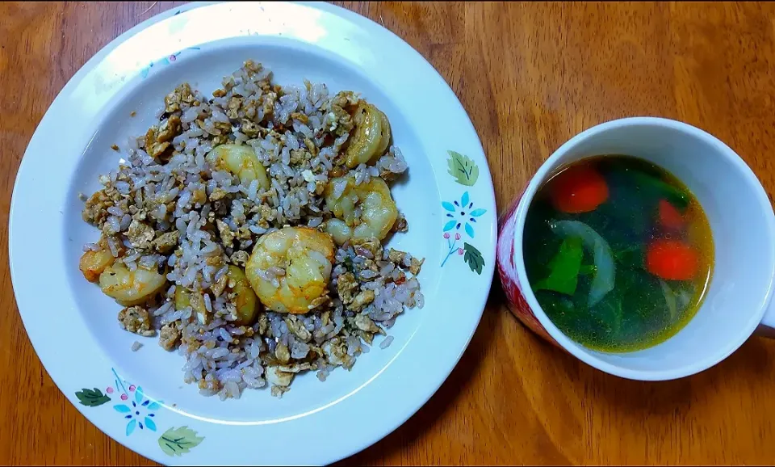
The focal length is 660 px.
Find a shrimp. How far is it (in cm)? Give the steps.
Pixel: (291, 269)
Edge pixels: (263, 304), (321, 232)
Span in pixels = √((321 − 263)² + (304 − 232)²) = 92 px
Physical span ≈ 4.3 cm
Distance = focal length × physical span ÷ span in pixels = 660 × 4.3 ÷ 92 = 30.8 cm
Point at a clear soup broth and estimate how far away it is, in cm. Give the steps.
Pixel: (617, 252)
Edge pixels: (571, 165), (662, 341)
Span in pixels = √((662 − 571)² + (341 − 165)²) = 198 px
Physical span ≈ 8.8 cm
Distance = focal length × physical span ÷ span in pixels = 660 × 8.8 ÷ 198 = 29.3 cm
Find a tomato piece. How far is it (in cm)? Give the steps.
Pixel: (578, 190)
Edge pixels: (550, 195), (607, 185)
Span in pixels = √((607 − 550)² + (195 − 185)²) = 58 px
Physical span ≈ 2.6 cm
Distance = focal length × physical span ÷ span in pixels = 660 × 2.6 ÷ 58 = 29.6 cm
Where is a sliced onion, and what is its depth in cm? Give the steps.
Pixel: (597, 253)
Edge pixels: (572, 220), (609, 291)
Span in pixels = √((609 − 572)² + (291 − 220)²) = 80 px
Physical span ≈ 3.5 cm
Distance = focal length × physical span ÷ span in pixels = 660 × 3.5 ÷ 80 = 28.9 cm
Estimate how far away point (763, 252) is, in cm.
26.1
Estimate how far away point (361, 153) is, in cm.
32.4
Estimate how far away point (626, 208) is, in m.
0.301
